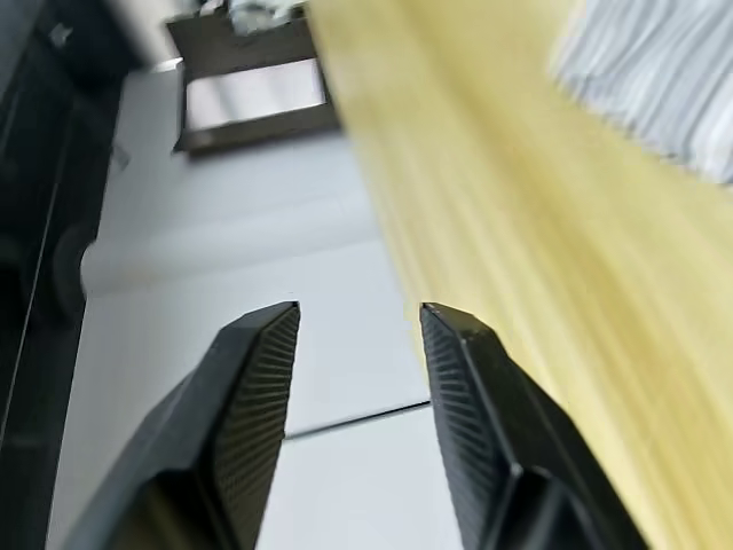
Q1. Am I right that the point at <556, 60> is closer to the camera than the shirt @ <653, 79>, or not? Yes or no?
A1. no

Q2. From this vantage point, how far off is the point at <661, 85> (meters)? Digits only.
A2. 0.164

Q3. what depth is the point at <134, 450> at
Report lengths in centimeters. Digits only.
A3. 5.2

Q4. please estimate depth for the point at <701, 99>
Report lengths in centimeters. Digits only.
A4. 14.8

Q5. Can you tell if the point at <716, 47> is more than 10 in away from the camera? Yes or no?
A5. no

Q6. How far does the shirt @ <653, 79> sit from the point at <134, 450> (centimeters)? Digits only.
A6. 24.4

